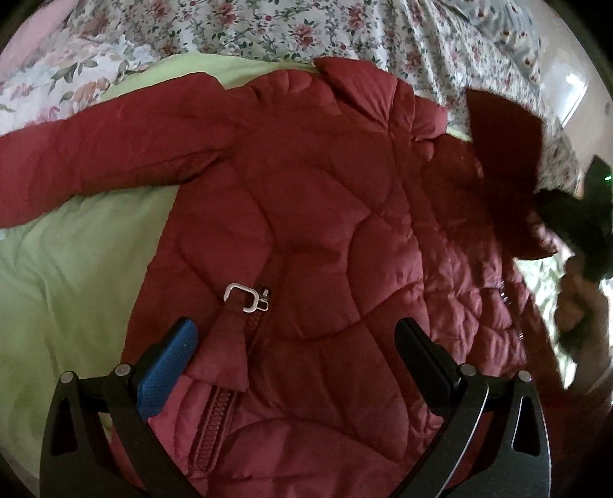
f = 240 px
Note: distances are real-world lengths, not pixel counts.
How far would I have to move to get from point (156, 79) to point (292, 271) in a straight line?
38.0 cm

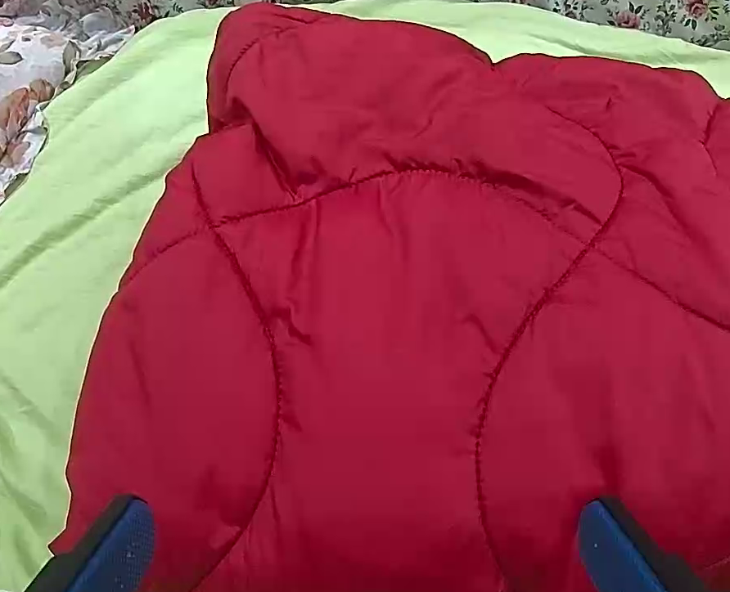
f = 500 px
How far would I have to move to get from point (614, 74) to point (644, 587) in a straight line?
25.7 cm

